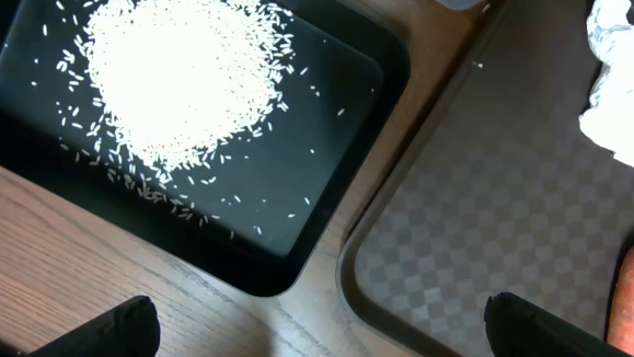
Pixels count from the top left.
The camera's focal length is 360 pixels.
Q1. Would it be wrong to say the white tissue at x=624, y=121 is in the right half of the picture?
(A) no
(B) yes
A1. A

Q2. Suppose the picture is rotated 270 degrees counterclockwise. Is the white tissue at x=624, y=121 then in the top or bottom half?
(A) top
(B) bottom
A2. B

